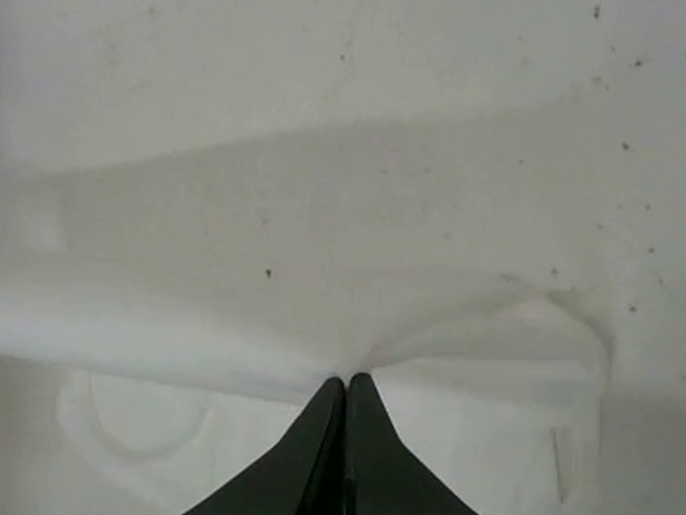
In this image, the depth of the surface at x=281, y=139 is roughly 0.316 meters.
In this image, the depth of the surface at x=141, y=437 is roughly 0.409 meters.
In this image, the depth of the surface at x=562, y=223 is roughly 0.229 meters.
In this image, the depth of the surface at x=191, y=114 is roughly 0.359 meters.
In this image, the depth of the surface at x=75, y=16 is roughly 0.427 meters.
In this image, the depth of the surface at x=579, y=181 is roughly 0.225 meters.
